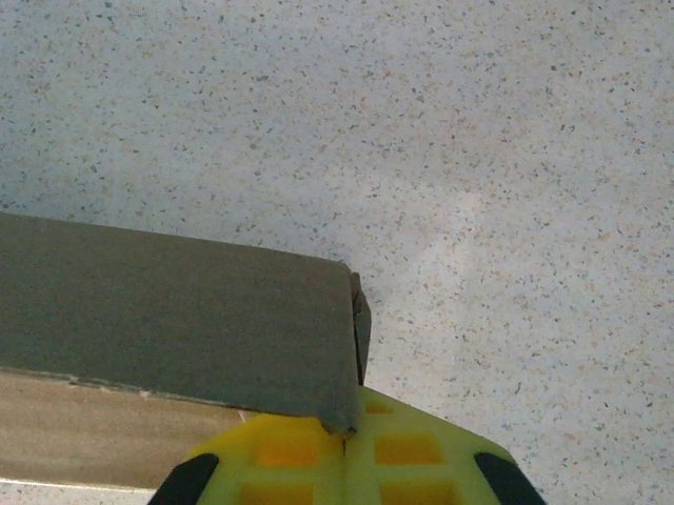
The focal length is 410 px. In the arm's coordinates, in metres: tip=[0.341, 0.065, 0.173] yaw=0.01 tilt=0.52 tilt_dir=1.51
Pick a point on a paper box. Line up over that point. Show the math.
Paper box: at (180, 305)
Going straight down, the gripper lands at: (332, 328)
Error right in the image ≈ -0.042 m
Error up in the image ≈ 0.022 m
Image right, in the arm's axes = (cos(yaw), sin(yaw)) = (cos(0.01), sin(0.01)) = (1.000, 0.010)
Image up, in the arm's axes = (-sin(yaw), cos(yaw)) = (-0.010, 1.000)
Move = error right * image right + error up * image up = -0.042 * (1.000, 0.010) + 0.022 * (-0.010, 1.000) = (-0.042, 0.022) m
New position = tip + move = (0.341, 0.065) + (-0.042, 0.022) = (0.299, 0.087) m
Length of the move = sqrt((-0.042)^2 + 0.022^2) = 0.047 m
Lined up before moving (within 0.02 m)? 0.047 >= 0.02, so no
